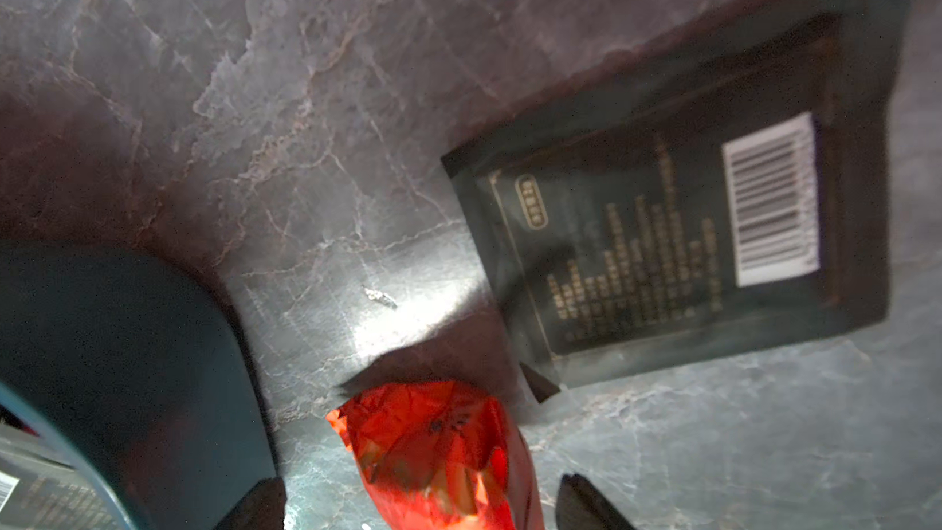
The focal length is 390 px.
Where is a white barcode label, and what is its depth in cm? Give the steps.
Pixel: (772, 156)
Endpoints: (766, 128), (783, 279)
Apparent size = sqrt((783 - 766)^2 + (279 - 128)^2) = 152 px
True size ≈ 3.6 cm
Distance from the camera = focal length * true size / apparent size = 390 * 3.6 / 152 = 9.2 cm
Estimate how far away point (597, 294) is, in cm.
10.7
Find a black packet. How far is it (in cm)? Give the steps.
Pixel: (650, 266)
Endpoints: (676, 46), (789, 342)
Apparent size = sqrt((789 - 676)^2 + (342 - 46)^2) = 317 px
True size ≈ 7.8 cm
Distance from the camera = focal length * true size / apparent size = 390 * 7.8 / 317 = 9.6 cm
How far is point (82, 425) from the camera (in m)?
0.086
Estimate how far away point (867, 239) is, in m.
0.089
